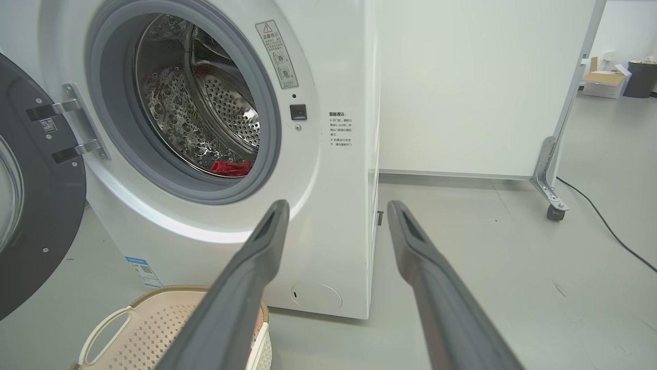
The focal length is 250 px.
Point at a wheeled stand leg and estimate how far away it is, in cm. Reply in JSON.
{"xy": [557, 208], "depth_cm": 75.8}
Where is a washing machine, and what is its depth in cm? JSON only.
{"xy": [190, 106], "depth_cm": 70.1}
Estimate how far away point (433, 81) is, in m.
0.790
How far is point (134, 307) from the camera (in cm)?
45.8
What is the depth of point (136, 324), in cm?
46.1
